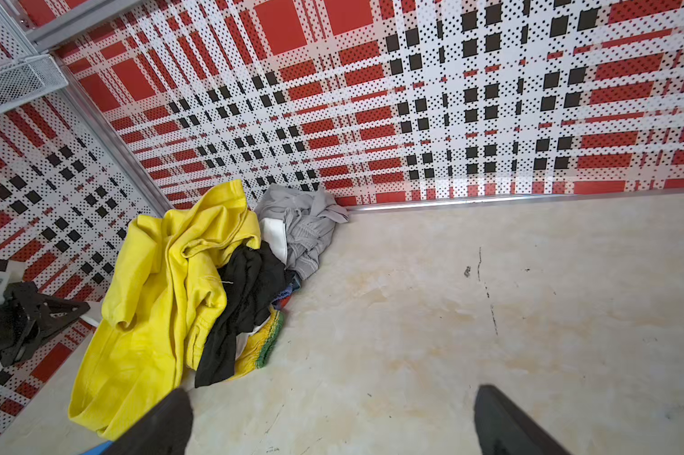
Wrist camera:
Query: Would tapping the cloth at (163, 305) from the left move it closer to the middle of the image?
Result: yes
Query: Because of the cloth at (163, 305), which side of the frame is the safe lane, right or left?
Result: right
